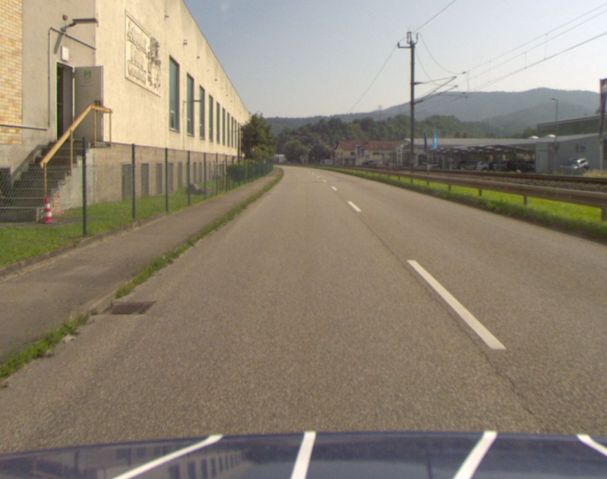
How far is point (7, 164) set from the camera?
37.1 feet

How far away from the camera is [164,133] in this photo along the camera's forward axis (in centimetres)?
2609

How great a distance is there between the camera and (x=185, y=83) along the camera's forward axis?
104ft

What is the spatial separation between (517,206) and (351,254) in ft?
26.4

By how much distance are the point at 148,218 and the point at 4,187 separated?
11.1 feet

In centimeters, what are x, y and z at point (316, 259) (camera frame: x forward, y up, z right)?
(910, -31, 22)

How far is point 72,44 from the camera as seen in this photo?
1355 centimetres

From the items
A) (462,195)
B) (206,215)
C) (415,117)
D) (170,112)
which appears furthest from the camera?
(415,117)

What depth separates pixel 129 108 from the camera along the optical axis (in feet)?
65.2

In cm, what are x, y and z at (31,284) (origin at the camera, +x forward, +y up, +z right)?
(731, -56, -362)

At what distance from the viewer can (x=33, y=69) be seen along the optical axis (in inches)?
469

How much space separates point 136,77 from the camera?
20.7m

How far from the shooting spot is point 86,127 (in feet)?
45.2

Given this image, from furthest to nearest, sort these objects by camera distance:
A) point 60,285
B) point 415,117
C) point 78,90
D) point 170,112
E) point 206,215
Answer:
point 415,117 > point 170,112 > point 206,215 > point 78,90 > point 60,285

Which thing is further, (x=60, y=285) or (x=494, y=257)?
(x=494, y=257)

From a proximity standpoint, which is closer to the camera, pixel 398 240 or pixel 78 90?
pixel 398 240

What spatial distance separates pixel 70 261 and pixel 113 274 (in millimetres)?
1260

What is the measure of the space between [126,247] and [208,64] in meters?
34.9

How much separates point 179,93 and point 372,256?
24.4 metres

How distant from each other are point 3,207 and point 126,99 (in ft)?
31.1

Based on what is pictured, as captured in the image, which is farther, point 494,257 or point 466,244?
point 466,244

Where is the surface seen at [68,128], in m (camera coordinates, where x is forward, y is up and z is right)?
(13.94, 2.97, -6.25)

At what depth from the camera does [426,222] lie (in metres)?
13.9
